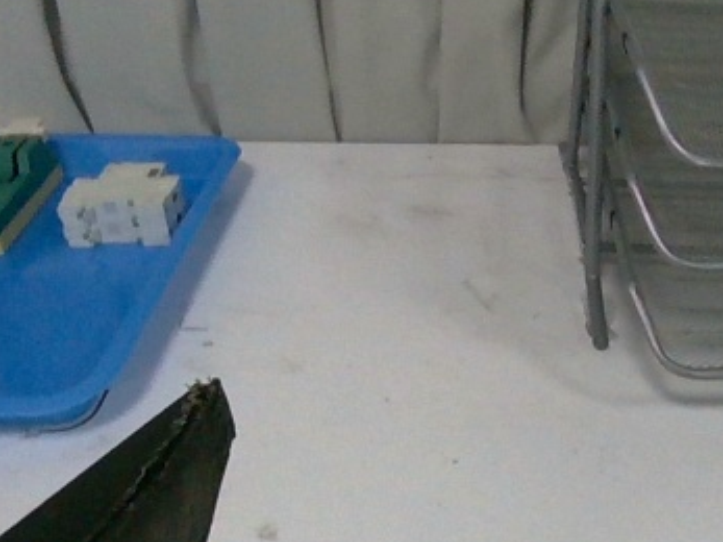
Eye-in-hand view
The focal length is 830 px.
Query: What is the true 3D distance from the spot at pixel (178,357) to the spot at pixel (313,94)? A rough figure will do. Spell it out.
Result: Twenty-eight centimetres
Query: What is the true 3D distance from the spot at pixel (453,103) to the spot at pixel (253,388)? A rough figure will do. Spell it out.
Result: Thirty-two centimetres
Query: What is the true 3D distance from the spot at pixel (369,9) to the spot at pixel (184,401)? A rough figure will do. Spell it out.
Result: Sixty centimetres
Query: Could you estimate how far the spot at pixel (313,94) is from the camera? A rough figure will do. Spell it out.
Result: Seventy-one centimetres
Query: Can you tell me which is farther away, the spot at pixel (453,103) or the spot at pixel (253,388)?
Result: The spot at pixel (453,103)
